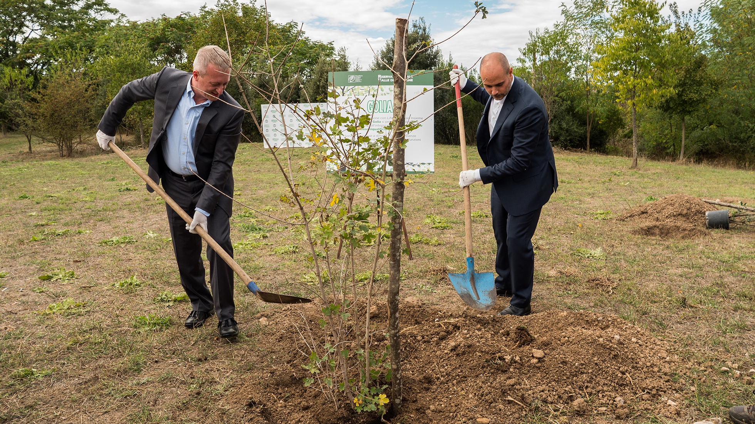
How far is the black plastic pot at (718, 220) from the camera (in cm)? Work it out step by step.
Endpoints: (705, 219), (728, 219)
Actual size ≈ 32.4 cm
Size in the image = 728 - 705 = 23 px
Focal length ≈ 470 px
Depth = focal length · actual size / size in the image = 470 · 32.4 / 23 = 662.1 cm
